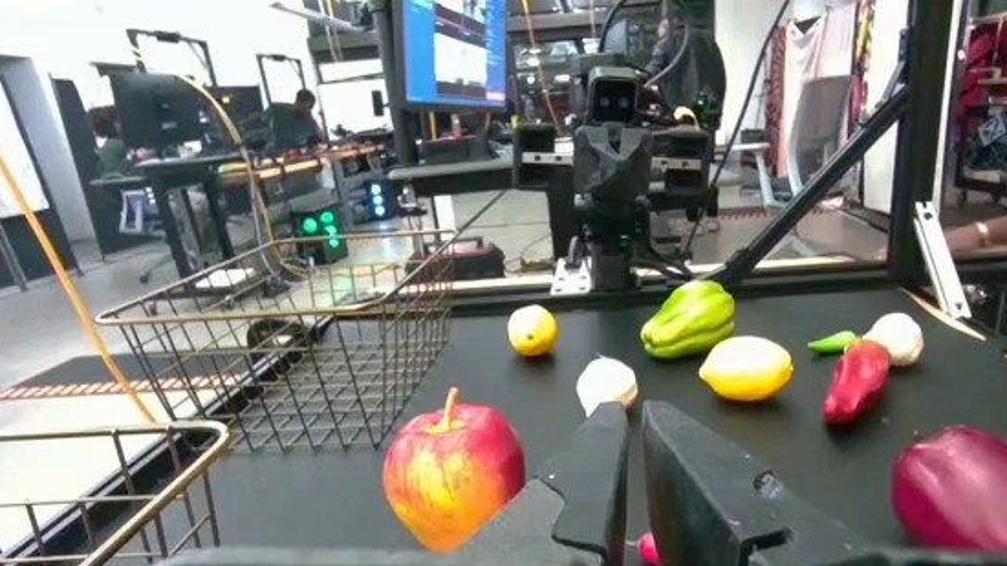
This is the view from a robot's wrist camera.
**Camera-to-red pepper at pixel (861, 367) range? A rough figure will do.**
I'd say 0.46 meters.

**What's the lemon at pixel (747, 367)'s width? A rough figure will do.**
Somewhere near 0.05 meters.

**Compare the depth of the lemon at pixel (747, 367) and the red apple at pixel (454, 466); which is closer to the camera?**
That would be the red apple.

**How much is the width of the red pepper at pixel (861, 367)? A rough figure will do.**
0.04 meters wide.

